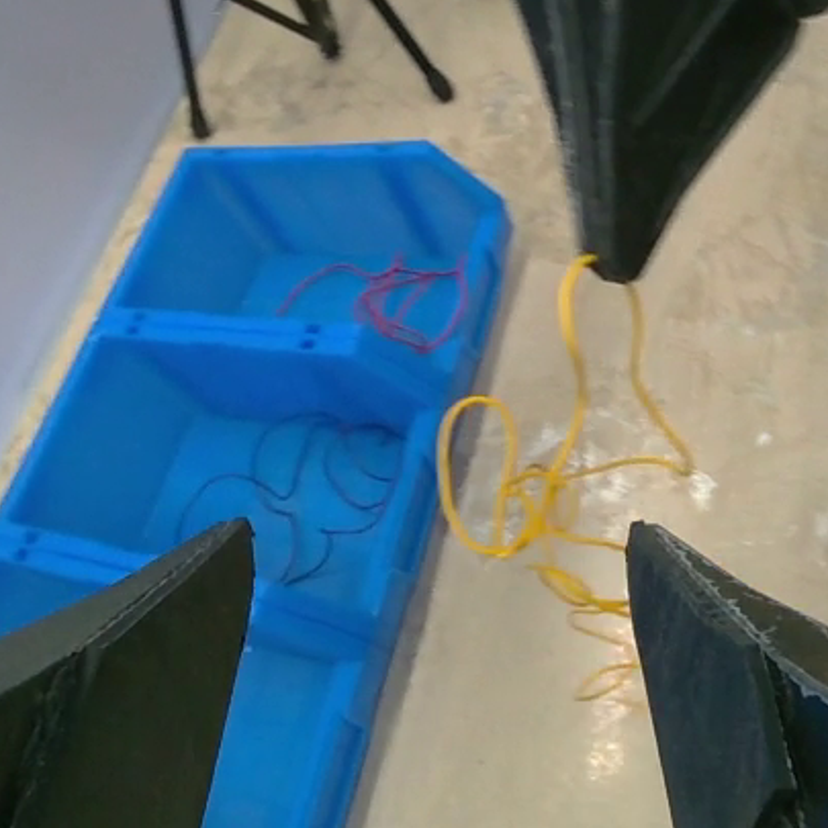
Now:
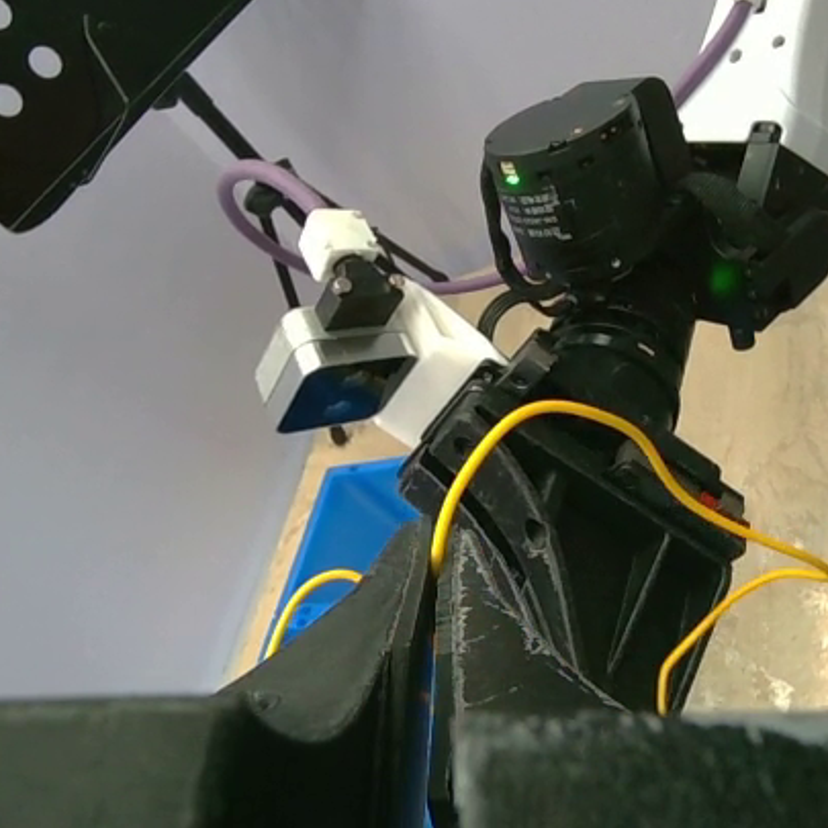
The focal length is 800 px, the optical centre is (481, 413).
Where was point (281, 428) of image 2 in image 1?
moved
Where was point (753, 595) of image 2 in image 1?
[687, 376]
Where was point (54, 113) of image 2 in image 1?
out of view
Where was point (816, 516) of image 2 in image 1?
[773, 302]
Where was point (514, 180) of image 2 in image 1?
moved
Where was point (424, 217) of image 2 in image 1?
out of view
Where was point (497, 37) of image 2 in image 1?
out of view
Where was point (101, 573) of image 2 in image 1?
out of view
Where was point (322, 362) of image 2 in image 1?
moved
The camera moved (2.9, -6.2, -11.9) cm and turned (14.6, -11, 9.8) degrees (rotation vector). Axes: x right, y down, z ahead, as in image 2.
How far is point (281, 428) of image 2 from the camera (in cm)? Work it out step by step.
Same point in image 1: it moved, so can't triangulate
Depth: about 25.9 cm
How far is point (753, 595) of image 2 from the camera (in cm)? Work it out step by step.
Same point in image 1: (687, 376)
Lens distortion: small
With the camera's turn undone = (687, 376) rotated by (-14.6, 11, -9.8) degrees = (874, 535)
Shift in x = 874 - 753 = 121 px
Pixels from centre = 874 - 481 = 393 px
Depth = (focal length * move right - pixels from centre * move ahead) / shift = (800 * 2.9 - 393 * (-11.9)) / 121 = (2320 - (-4676.7)) / 121 = 6996.7 / 121 = 57.8 cm
